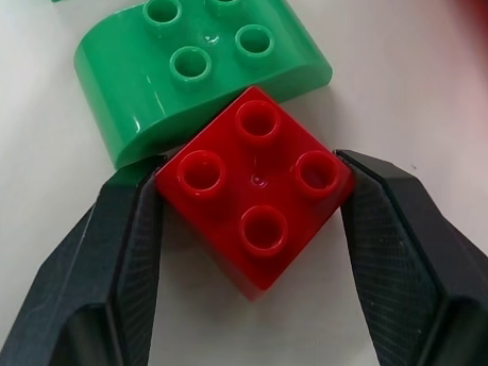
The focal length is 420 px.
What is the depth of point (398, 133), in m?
0.115
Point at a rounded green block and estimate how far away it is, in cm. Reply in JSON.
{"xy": [200, 64], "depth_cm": 9.3}
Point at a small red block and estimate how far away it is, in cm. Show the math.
Pixel: (257, 185)
Edges: (198, 133), (308, 243)
Span in pixels = sqrt((308 - 198)^2 + (243 - 133)^2) = 156 px
Actual span ≈ 3.1 cm
Depth = focal length * actual span / span in pixels = 420 * 3.1 / 156 = 8.3 cm
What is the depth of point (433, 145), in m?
0.115
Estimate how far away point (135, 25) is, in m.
0.098
